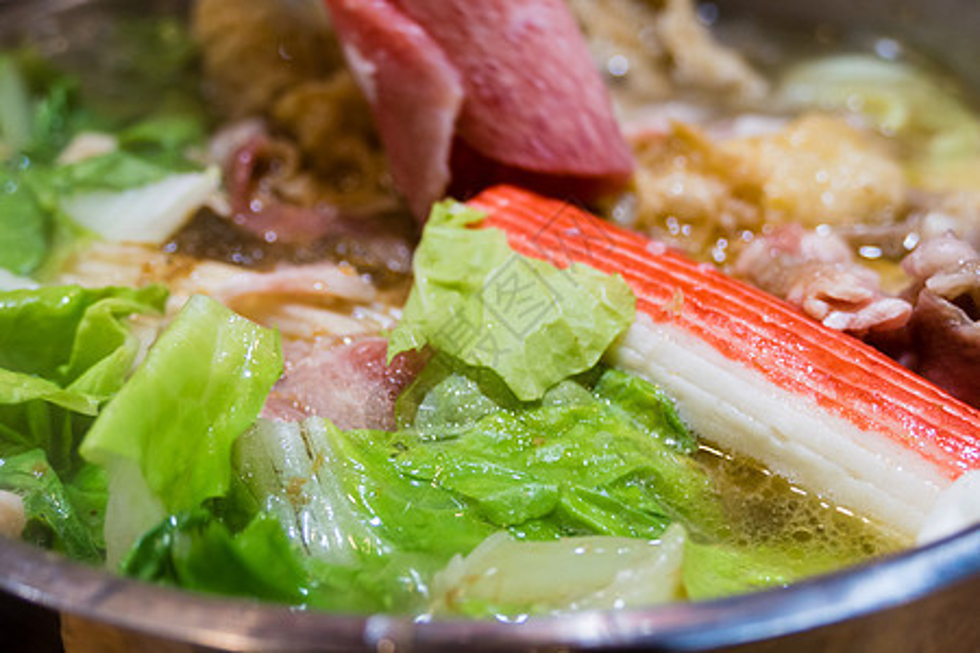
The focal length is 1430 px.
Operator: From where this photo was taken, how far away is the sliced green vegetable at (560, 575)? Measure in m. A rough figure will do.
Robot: Approximately 0.21 m.
